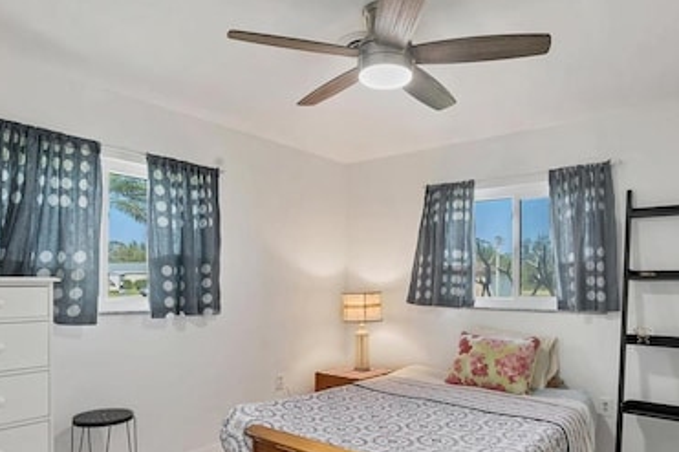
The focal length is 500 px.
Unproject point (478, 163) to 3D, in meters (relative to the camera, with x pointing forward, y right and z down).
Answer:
(4.06, 1.12, -0.47)

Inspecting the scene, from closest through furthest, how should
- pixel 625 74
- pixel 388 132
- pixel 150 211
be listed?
pixel 625 74 < pixel 150 211 < pixel 388 132

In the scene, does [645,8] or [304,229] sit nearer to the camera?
[645,8]

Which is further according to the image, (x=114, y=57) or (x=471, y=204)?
(x=471, y=204)

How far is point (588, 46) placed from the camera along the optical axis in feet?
8.48

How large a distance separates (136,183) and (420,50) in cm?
217

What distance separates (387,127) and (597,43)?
1.63 metres

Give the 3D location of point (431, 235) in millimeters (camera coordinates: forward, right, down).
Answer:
(4154, 768, 97)

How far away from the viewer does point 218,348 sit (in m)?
3.67

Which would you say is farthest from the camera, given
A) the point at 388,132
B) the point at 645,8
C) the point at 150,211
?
the point at 388,132

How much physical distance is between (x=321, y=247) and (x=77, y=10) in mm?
2636

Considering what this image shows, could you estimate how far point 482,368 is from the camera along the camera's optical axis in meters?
3.29

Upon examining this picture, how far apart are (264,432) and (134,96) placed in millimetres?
2324

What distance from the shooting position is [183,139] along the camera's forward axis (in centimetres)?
364

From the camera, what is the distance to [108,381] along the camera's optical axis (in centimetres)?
305

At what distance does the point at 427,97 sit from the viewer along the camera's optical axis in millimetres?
2547

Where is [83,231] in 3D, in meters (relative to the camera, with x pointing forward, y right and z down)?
(3.02, -1.50, 0.05)

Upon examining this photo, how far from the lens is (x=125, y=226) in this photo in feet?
11.1

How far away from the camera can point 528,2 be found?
2.24 m

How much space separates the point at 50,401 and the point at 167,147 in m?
1.82

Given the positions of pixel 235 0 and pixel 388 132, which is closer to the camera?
pixel 235 0

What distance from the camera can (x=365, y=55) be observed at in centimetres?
216

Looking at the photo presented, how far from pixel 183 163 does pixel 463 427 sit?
2.50 meters
